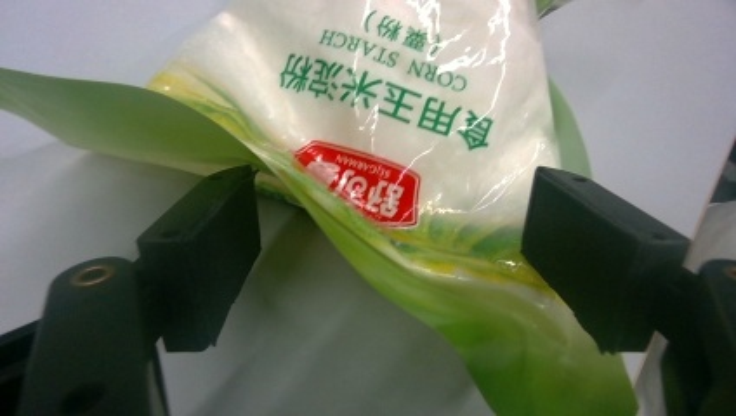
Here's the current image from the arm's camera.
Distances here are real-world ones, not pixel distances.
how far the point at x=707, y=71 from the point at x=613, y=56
7.5 cm

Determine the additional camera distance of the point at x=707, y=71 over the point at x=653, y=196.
6.5 cm

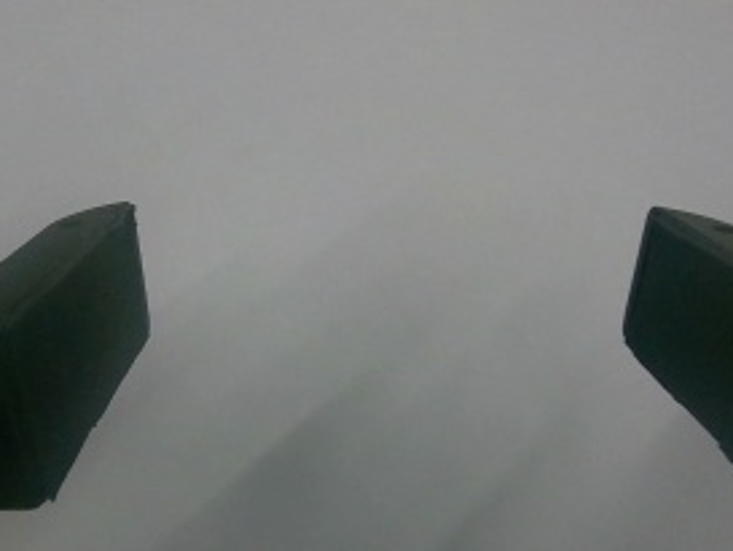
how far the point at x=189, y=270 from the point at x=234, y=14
12.1 cm

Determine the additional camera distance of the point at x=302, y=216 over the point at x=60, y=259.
8.6 cm

